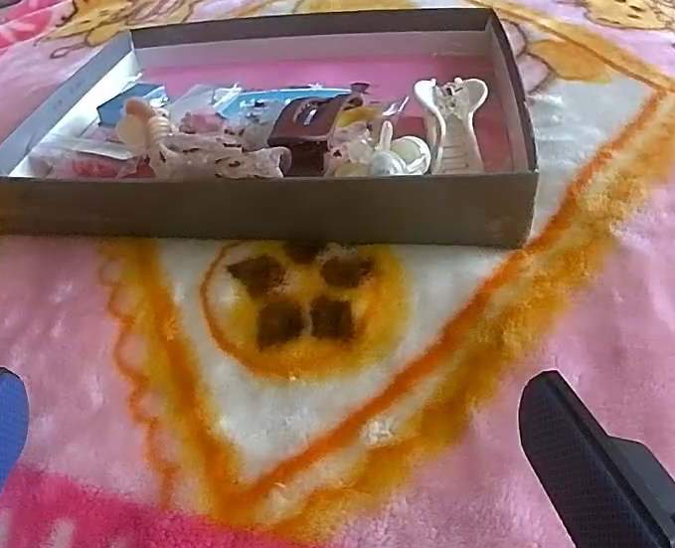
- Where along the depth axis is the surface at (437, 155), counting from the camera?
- 31.0cm
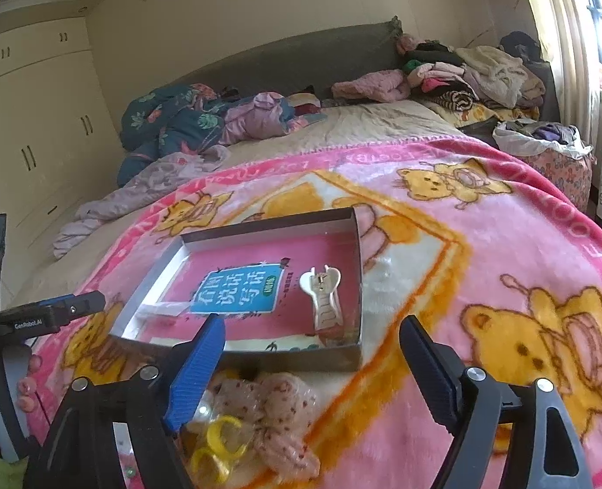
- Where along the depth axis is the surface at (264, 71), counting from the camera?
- 174.3cm
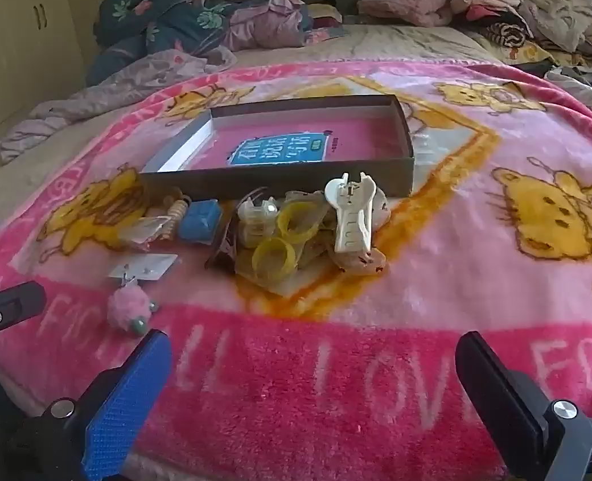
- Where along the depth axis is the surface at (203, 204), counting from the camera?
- 33.1cm
